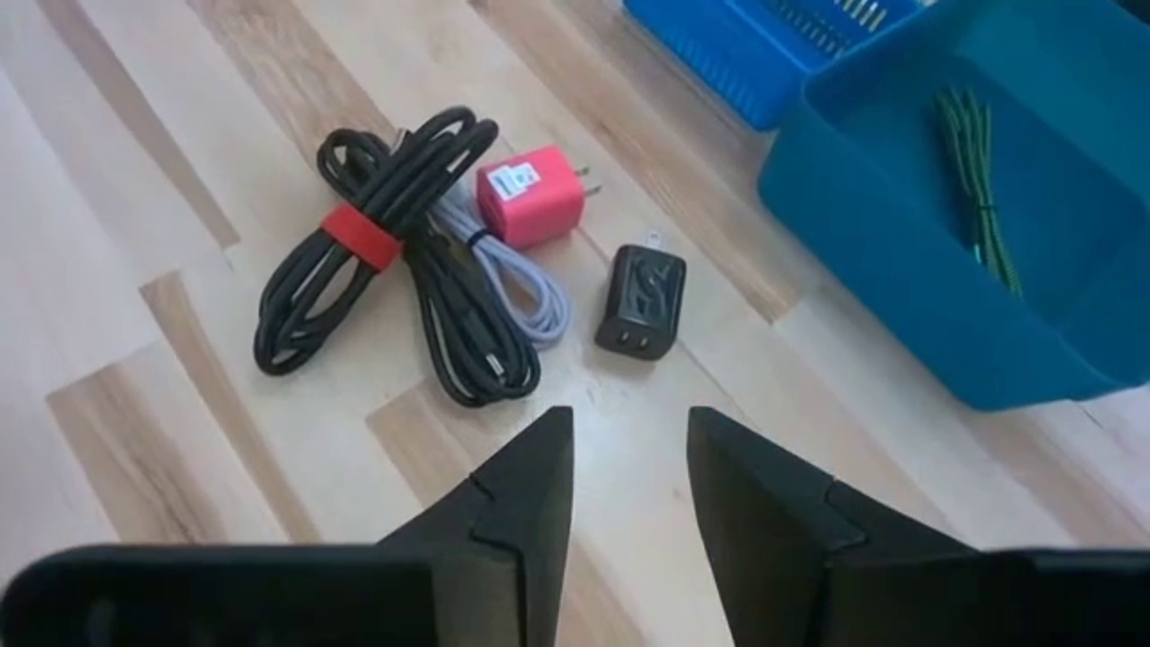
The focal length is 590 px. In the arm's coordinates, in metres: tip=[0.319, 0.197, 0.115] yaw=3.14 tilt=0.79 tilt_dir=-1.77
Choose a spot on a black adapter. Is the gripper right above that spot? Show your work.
Black adapter: at (636, 333)
Where the gripper would land: (540, 508)
Gap right in the image ≈ 0.036 m
Gap up in the image ≈ 0.068 m
Image right, in the arm's axes = (cos(yaw), sin(yaw)) = (cos(3.14), sin(3.14)) = (-1.000, 0.002)
Image up, in the arm's axes = (-sin(yaw), cos(yaw)) = (-0.002, -1.000)
Move = gap right · image right + gap up · image up = 0.036 · (-1.000, 0.002) + 0.068 · (-0.002, -1.000) = (-0.036, -0.068) m
New position = tip + move = (0.319, 0.197) + (-0.036, -0.068) = (0.283, 0.129) m
Distance to move = √((-0.036)² + (-0.068)²) = 0.077 m
Lined up (within 0.02 m)? 0.077 ≥ 0.02, so no
